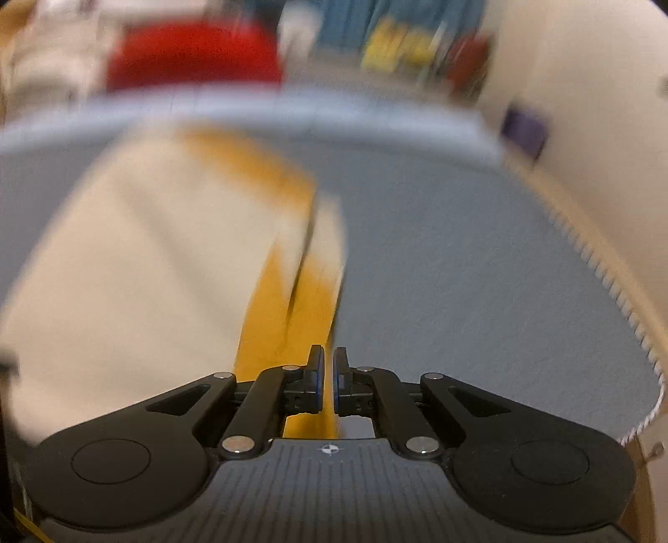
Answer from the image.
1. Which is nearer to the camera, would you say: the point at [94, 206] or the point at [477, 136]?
The point at [94, 206]
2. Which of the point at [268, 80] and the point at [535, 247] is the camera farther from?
The point at [268, 80]
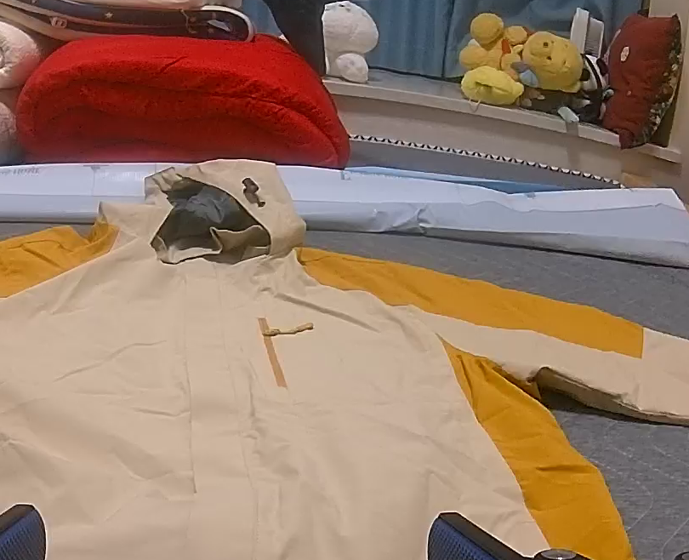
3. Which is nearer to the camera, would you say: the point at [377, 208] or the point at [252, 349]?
The point at [252, 349]
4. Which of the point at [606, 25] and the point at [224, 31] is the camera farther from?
The point at [606, 25]
